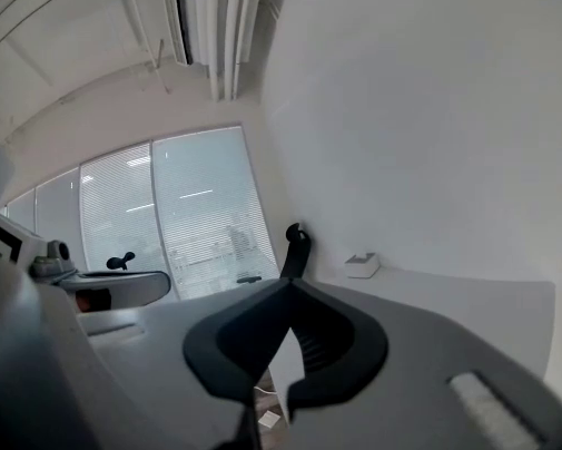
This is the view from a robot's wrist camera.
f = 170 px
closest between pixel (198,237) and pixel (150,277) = pixel (150,277)
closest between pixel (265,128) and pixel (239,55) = pixel (239,55)
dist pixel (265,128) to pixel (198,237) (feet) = 4.5
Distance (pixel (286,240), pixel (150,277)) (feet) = 5.2
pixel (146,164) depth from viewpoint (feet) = 4.7
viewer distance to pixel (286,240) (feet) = 5.6
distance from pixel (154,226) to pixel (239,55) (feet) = 6.0
